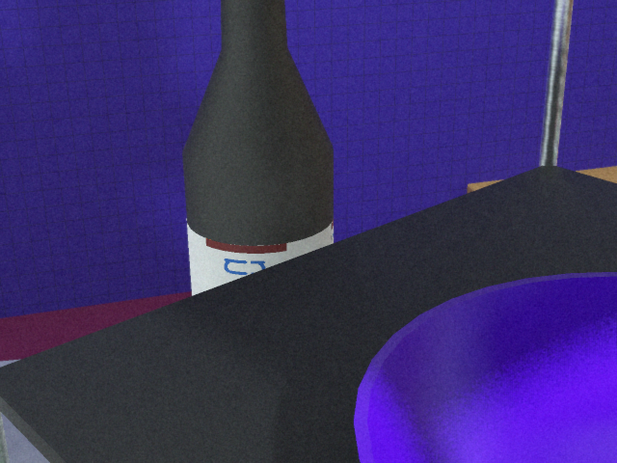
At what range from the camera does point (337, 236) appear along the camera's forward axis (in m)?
2.880

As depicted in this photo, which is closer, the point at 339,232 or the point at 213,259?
the point at 213,259

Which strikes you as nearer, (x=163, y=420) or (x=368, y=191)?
(x=163, y=420)

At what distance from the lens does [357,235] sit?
0.370 metres

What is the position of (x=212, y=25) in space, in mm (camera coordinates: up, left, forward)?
(567, 264, 2515)

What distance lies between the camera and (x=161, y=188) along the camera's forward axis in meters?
2.652

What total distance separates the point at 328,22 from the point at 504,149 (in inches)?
29.06

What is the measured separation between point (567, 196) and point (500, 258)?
7.7 cm

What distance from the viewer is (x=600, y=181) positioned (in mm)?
423

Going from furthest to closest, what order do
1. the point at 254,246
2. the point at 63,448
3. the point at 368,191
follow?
1. the point at 368,191
2. the point at 254,246
3. the point at 63,448

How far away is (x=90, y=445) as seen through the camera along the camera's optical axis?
0.244 meters

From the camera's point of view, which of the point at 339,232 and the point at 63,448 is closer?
the point at 63,448

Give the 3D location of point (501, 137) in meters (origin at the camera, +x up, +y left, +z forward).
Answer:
(0.300, -0.616, 2.912)

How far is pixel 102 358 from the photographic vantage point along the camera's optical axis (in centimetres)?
28.5

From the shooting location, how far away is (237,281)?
33.3 centimetres

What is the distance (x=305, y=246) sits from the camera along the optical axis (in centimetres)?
44.8

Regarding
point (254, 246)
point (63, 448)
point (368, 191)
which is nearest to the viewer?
point (63, 448)

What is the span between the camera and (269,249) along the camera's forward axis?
1.446ft

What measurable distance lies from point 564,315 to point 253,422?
0.094 metres

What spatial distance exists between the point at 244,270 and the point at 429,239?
0.374 feet

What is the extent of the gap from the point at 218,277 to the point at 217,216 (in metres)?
0.033

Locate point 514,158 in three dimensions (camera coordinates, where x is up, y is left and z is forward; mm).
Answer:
(236, -666, 2956)

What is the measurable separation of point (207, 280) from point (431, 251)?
5.64 inches
